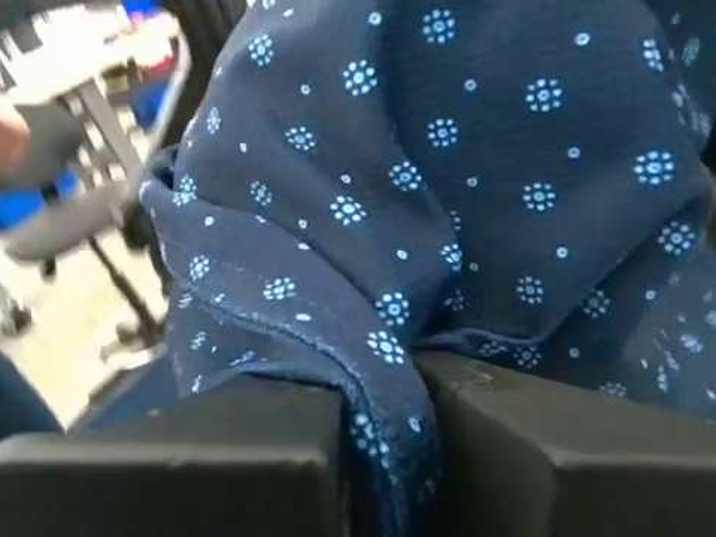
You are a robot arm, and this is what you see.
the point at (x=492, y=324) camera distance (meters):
0.120
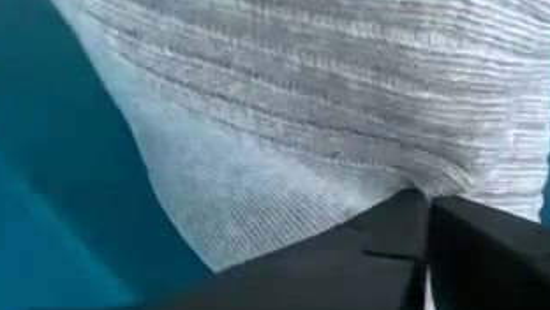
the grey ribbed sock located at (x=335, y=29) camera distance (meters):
0.094
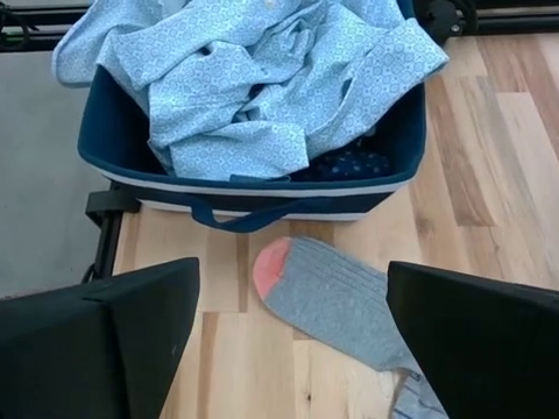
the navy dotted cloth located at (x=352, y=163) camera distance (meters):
0.330
